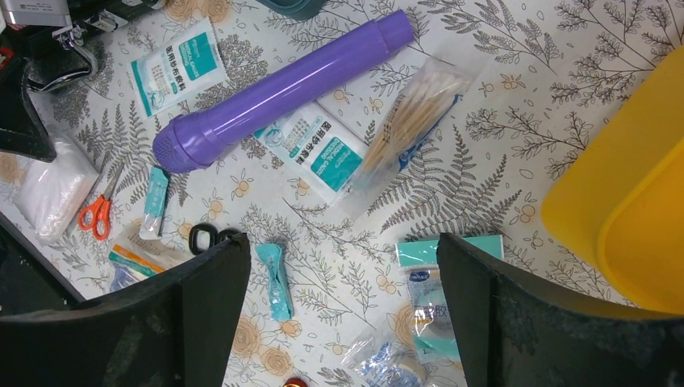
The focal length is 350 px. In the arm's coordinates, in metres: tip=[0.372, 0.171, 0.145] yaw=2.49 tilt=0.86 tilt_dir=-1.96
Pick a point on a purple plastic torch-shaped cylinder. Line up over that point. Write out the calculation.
Purple plastic torch-shaped cylinder: at (200, 133)
Going straight down, the gripper lands at: (395, 210)
Gap right in the image ≈ -0.153 m
Gap up in the image ≈ 0.063 m
Image right, in the arm's axes = (cos(yaw), sin(yaw)) = (cos(2.49), sin(2.49)) = (-0.795, 0.606)
Image up, in the arm's axes = (-sin(yaw), cos(yaw)) = (-0.606, -0.795)
Move = gap right × image right + gap up × image up = -0.153 × (-0.795, 0.606) + 0.063 × (-0.606, -0.795) = (0.083, -0.143) m
Target = tip + move = (0.372, 0.171) + (0.083, -0.143) = (0.455, 0.028) m
Length of the move = √(0.083² + (-0.143)²) = 0.165 m
Lined up to begin with (within 0.02 m)? 0.165 ≥ 0.02, so no
